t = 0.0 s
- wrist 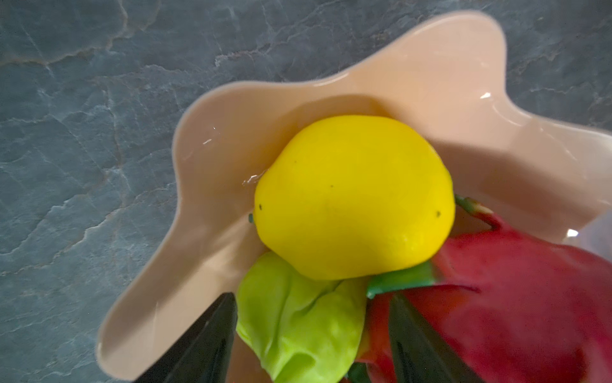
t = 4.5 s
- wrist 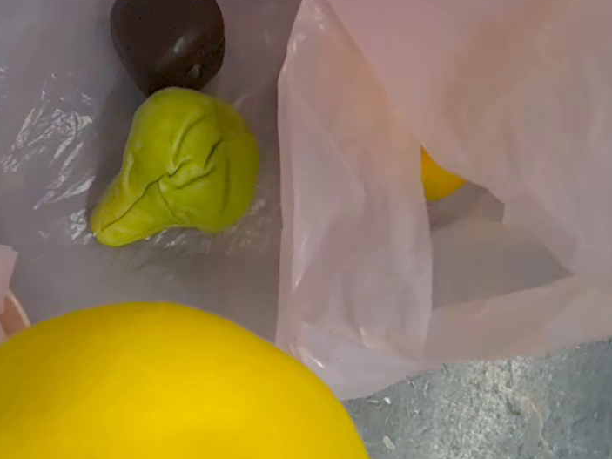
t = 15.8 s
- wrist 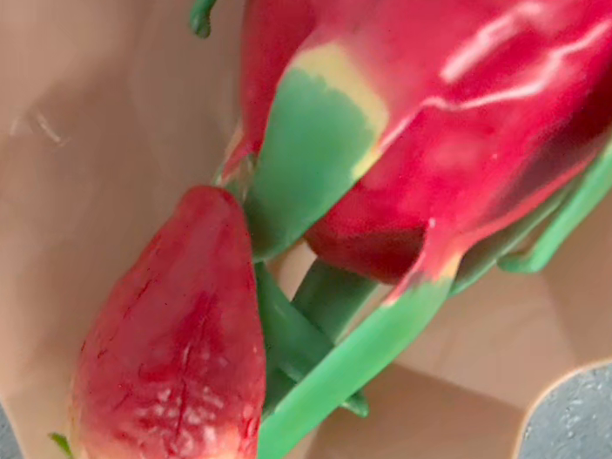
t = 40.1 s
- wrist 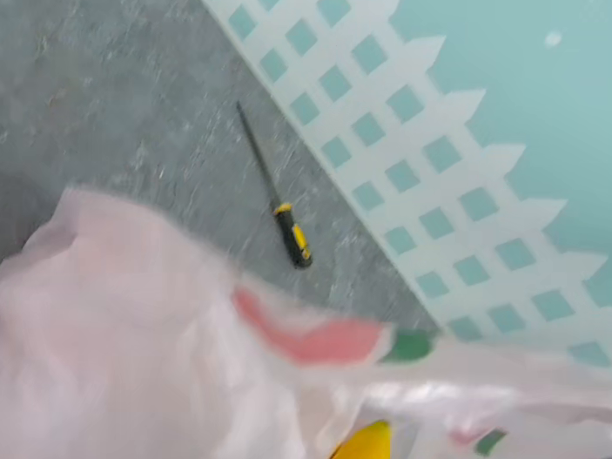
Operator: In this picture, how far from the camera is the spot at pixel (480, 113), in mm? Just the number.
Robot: 624
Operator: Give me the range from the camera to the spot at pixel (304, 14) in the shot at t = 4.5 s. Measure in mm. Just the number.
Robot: 193
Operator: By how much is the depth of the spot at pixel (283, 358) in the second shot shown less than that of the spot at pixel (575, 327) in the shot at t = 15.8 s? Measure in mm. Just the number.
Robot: 102
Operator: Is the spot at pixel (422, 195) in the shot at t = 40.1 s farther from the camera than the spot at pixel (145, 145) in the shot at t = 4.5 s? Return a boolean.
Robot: True
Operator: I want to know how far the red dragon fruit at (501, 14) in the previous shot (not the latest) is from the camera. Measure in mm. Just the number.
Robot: 113
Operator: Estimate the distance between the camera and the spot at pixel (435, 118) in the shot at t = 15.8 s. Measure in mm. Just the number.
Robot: 120
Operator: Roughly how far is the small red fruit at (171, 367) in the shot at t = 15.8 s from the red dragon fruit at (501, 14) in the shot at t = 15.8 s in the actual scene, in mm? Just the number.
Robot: 88
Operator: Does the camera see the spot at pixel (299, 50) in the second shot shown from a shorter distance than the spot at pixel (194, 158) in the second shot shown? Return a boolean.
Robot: True
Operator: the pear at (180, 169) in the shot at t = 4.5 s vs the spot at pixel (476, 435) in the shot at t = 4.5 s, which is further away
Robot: spot at pixel (476, 435) in the shot at t = 4.5 s
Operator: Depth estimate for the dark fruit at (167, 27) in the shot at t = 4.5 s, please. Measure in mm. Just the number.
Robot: 278
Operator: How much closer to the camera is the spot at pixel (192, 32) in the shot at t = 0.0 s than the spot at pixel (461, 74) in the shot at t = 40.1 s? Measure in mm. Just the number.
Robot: 492
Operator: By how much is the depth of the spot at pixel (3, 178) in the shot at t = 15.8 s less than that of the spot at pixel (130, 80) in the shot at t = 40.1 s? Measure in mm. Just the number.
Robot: 357
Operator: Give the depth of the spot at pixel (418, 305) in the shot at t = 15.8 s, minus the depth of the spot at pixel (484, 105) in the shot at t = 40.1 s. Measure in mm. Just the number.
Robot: -474
